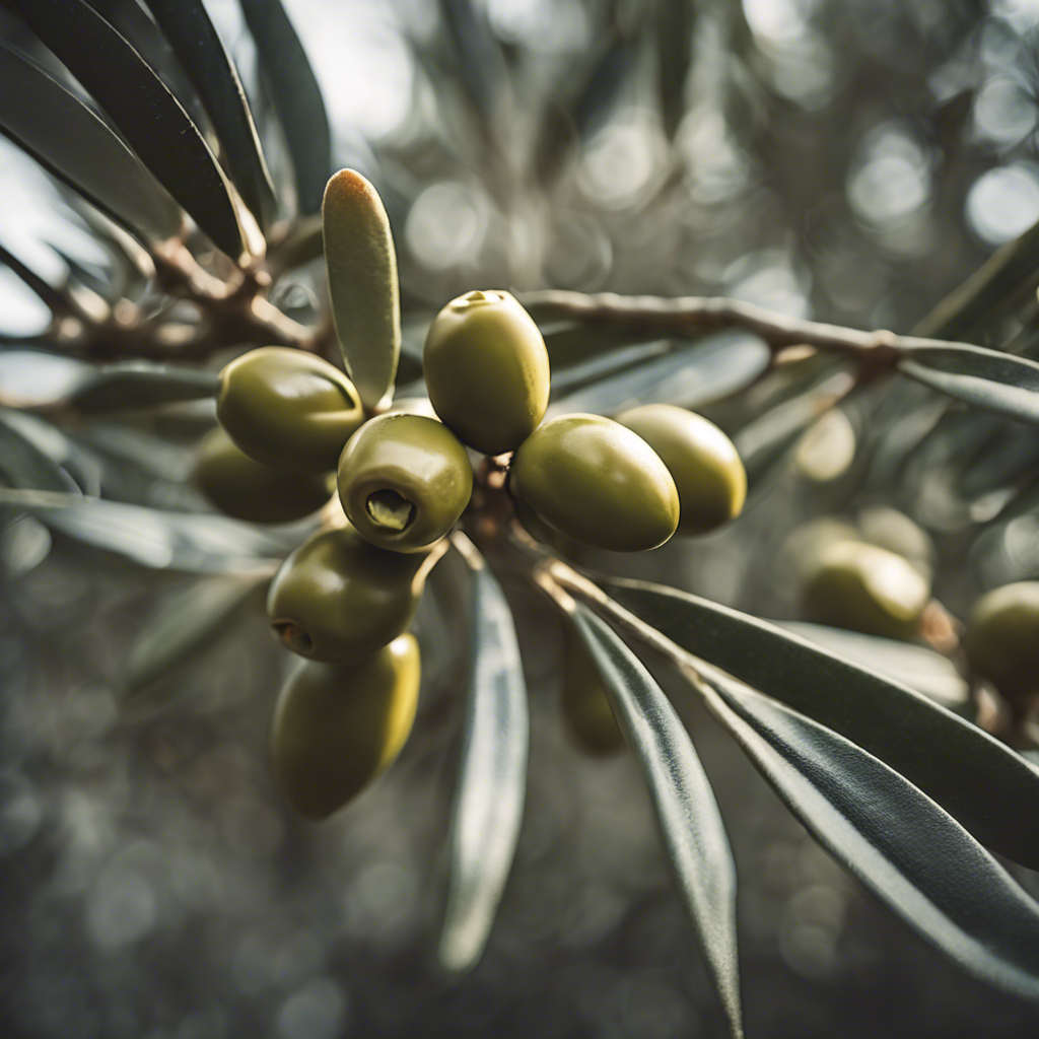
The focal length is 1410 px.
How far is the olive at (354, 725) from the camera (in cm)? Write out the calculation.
Edges: (411, 634), (302, 814)
Physical span ≈ 2.9 cm
Apparent span = √((411 - 302)² + (814 - 634)²) = 210 px
Distance from the camera = focal length · physical span / apparent span = 1410 · 2.9 / 210 = 19.5 cm
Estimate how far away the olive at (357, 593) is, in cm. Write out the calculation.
Edges: (268, 593), (421, 593)
Physical span ≈ 2.0 cm
Apparent span = 421 - 268 = 153 px
Distance from the camera = focal length · physical span / apparent span = 1410 · 2.0 / 153 = 18.4 cm
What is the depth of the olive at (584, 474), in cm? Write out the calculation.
Edges: (511, 486), (676, 486)
Physical span ≈ 2.1 cm
Apparent span = 676 - 511 = 165 px
Distance from the camera = focal length · physical span / apparent span = 1410 · 2.1 / 165 = 17.9 cm
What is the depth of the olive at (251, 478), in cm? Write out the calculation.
Edges: (199, 445), (330, 496)
Physical span ≈ 2.0 cm
Apparent span = √((330 - 199)² + (496 - 445)²) = 141 px
Distance from the camera = focal length · physical span / apparent span = 1410 · 2.0 / 141 = 20.0 cm
